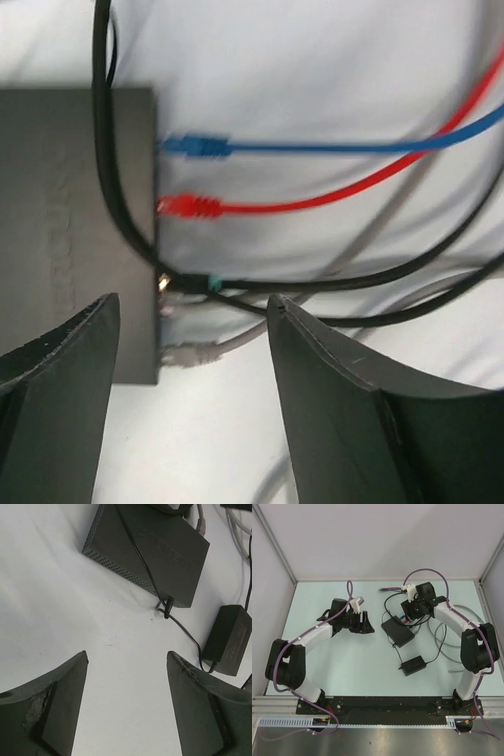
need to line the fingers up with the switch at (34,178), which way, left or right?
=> Left.
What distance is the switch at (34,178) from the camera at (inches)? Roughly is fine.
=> ~8 inches.
